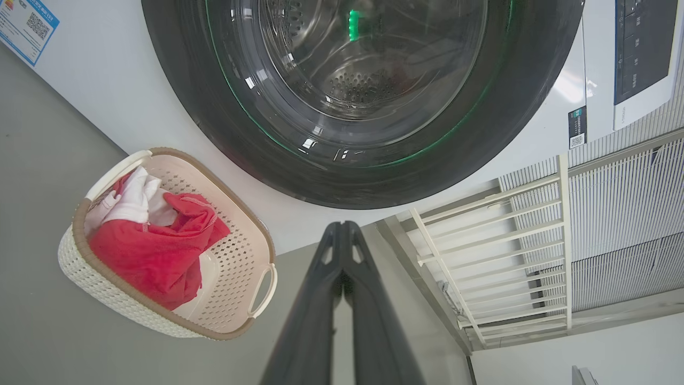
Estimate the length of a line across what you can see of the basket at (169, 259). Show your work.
True span ≈ 25.5 cm
Edge pixels: (127, 317), (224, 185)
Span in pixels = √((224 - 127)² + (317 - 185)²) = 164 px
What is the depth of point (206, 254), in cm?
55.4
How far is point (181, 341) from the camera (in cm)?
46.5
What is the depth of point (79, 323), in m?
0.342
